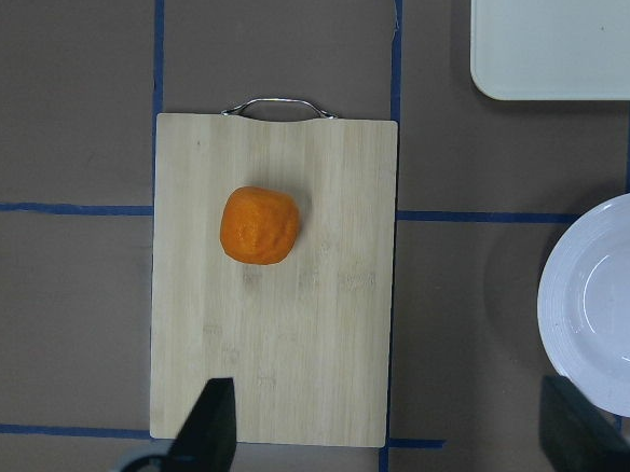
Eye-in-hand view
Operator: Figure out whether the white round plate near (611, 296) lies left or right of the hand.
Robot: right
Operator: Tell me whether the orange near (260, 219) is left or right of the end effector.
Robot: left
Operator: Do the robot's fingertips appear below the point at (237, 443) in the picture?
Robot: no
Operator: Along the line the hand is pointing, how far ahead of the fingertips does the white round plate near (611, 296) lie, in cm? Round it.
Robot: about 35 centimeters
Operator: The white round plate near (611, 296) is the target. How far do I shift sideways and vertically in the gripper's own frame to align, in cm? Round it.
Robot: right 26 centimeters, down 7 centimeters
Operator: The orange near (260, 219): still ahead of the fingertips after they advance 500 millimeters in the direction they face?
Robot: no
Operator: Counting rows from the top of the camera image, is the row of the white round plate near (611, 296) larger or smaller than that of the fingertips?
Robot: smaller
